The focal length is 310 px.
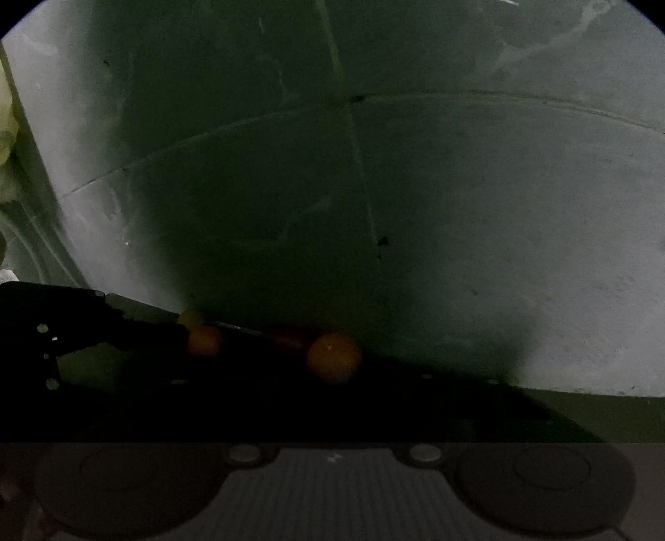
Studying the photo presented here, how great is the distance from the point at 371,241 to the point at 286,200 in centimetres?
3.9

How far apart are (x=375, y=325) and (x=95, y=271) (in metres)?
0.348

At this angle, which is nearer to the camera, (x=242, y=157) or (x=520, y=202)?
(x=520, y=202)

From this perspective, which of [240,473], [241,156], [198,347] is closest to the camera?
[240,473]

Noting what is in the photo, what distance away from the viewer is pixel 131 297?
0.952ft

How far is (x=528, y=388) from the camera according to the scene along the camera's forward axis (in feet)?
0.469

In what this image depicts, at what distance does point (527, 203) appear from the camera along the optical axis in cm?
8.3

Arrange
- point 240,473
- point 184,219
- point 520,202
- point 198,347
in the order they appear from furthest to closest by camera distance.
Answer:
point 198,347, point 184,219, point 520,202, point 240,473

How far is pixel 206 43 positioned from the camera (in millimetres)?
78

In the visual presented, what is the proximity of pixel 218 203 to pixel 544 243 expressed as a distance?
0.141m

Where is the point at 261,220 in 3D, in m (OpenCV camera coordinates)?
(-0.034, -0.032, 0.135)

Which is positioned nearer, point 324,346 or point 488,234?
point 488,234

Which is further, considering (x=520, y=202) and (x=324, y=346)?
(x=324, y=346)

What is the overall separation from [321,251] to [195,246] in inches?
3.37

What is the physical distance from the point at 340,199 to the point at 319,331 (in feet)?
0.299

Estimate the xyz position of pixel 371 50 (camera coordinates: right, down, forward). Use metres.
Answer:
(0.011, -0.069, 0.069)

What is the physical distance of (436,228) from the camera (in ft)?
0.346

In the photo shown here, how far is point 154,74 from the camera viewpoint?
0.092 m

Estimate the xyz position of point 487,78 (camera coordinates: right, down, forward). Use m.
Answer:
(0.042, -0.058, 0.062)

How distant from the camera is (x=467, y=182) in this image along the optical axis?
8.8cm

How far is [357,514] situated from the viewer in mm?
39

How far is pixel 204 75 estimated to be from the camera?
0.089 metres

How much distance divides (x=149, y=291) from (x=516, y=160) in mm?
292
